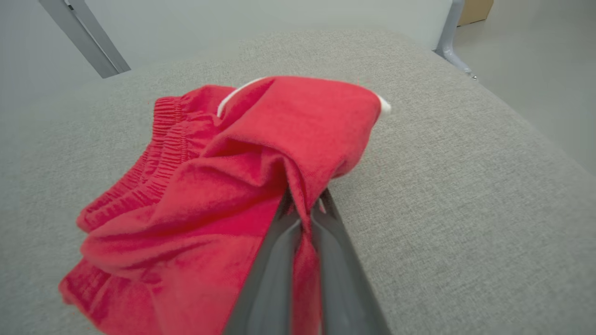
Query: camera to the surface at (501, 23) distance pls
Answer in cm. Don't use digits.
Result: One hundred eight centimetres.
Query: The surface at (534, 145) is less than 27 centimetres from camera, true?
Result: Yes.
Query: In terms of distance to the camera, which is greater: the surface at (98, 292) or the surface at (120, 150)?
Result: The surface at (120, 150).
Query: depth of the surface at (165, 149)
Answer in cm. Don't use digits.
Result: Fourteen centimetres.
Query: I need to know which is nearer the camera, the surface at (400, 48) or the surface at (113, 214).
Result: The surface at (113, 214).
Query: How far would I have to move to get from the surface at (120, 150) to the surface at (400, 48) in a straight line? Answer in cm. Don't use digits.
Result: Thirty-two centimetres.
